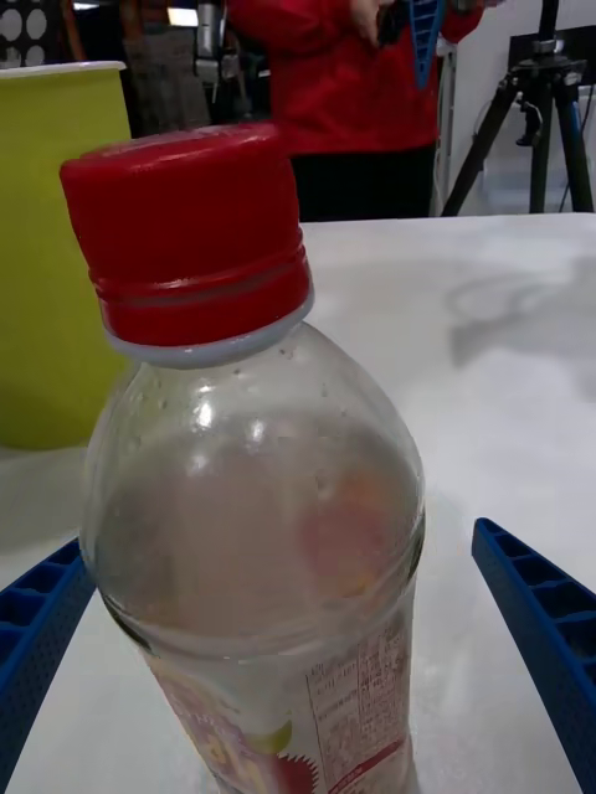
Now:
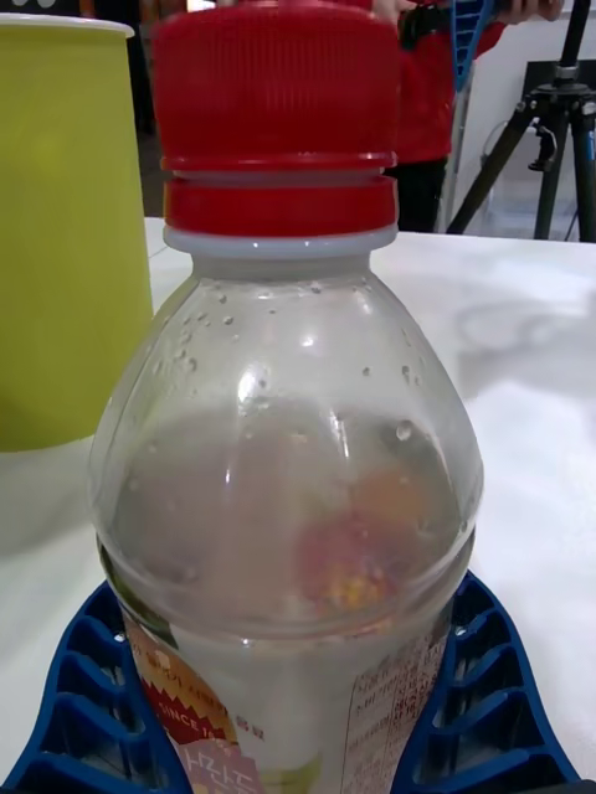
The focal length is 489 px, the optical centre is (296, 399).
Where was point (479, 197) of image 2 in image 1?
[471, 178]
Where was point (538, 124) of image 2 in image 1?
[521, 100]
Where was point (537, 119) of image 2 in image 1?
[520, 95]
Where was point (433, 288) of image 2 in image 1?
[425, 270]
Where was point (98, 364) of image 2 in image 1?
[118, 365]
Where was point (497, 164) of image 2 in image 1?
[485, 144]
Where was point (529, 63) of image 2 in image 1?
[512, 38]
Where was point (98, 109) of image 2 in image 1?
[100, 138]
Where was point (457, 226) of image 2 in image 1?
[451, 207]
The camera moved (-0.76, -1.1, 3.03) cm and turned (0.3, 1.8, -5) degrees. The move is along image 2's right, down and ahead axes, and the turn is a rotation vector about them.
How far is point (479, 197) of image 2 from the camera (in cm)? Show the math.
Same point in image 1: (471, 178)
Lens distortion: small
Without the rotation = (471, 178) rotated by (-0.3, -1.8, 5) degrees = (472, 199)
Shift in x = 472 − 479 = -7 px, too small to triangulate
Estimated depth ≈ 109.2 cm
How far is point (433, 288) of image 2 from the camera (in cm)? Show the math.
Same point in image 1: (425, 270)
Lens distortion: small
Without the rotation = (425, 270) rotated by (-0.3, -1.8, 5) degrees = (419, 285)
Shift in x = 419 − 433 = -14 px
Pixels from centre = 419 − 296 = 123 px
Depth = (focal length × move right − pixels from centre × move ahead) / shift = (489 × (-0.76) − 123 × 3.03) / (-14) = (-371.64 − 372.69) / (-14) = -744.33 / (-14) = 53.2 cm
